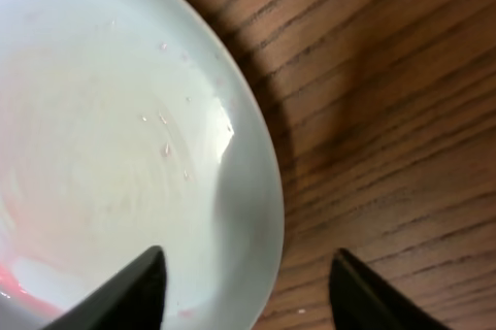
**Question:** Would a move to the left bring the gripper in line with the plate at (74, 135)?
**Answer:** Yes

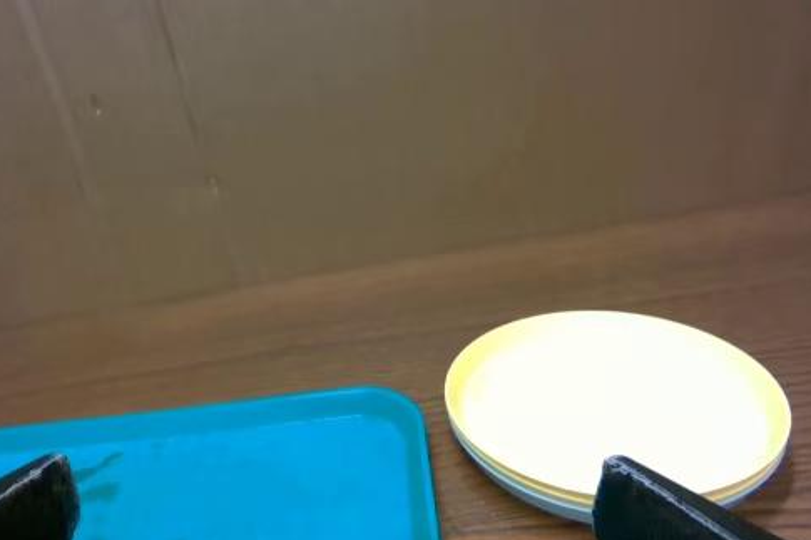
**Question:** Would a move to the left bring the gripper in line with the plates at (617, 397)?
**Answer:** No

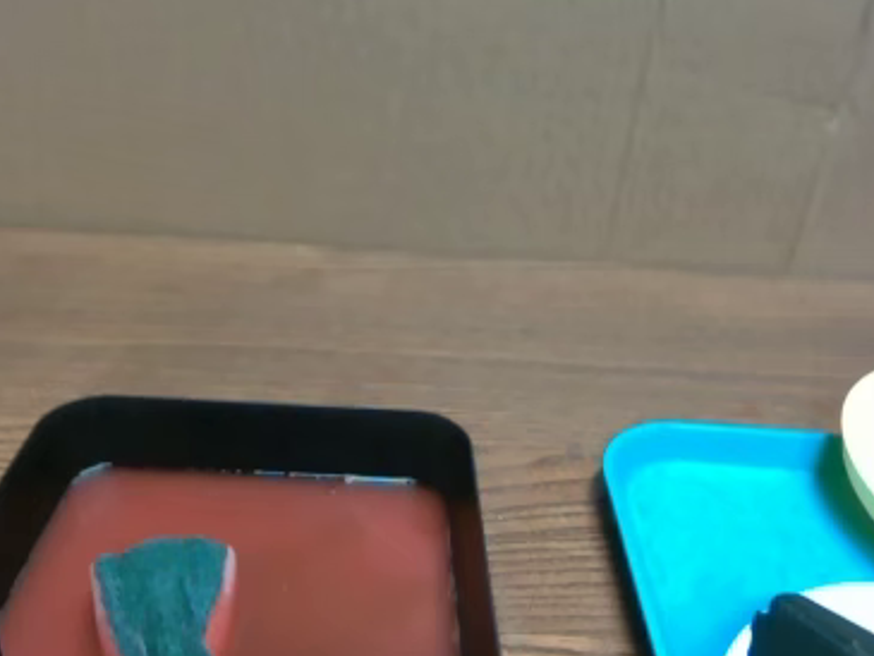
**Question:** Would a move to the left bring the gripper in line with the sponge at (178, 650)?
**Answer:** Yes

